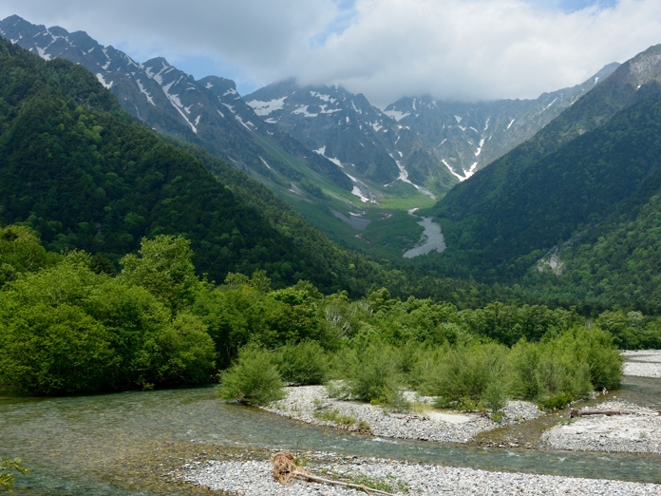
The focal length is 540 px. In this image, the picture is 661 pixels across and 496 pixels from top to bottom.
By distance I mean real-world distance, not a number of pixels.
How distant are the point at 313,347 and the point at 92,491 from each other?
35.3 metres

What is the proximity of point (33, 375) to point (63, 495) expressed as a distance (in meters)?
27.8

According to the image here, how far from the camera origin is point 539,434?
28.4 m

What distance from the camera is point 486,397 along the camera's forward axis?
34.2 metres

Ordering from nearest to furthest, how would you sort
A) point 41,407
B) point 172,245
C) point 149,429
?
point 149,429 < point 41,407 < point 172,245

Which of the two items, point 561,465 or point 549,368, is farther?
point 549,368

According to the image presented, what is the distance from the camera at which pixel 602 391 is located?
146 ft

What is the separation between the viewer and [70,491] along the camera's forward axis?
20.0 metres

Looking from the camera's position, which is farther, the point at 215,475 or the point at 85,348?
the point at 85,348

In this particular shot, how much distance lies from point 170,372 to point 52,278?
12.9 meters

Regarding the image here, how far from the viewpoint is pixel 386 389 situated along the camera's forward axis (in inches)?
1459

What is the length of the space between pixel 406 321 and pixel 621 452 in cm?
5226

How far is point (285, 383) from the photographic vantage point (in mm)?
50565

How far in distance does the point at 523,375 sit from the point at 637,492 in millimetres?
23614

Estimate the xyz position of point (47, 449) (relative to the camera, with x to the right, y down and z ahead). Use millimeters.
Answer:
(-12517, 9019, 26075)

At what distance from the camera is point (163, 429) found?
3086 centimetres

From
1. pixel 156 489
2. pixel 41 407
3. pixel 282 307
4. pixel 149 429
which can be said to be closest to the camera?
pixel 156 489

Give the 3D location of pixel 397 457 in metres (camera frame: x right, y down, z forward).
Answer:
(3.04, 9.35, 24.19)

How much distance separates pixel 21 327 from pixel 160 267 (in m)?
29.4

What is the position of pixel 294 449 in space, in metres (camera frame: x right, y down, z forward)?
(-1.58, 9.48, 26.04)

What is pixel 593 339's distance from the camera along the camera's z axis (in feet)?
161

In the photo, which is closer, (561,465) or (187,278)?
(561,465)

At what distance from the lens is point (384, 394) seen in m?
37.9
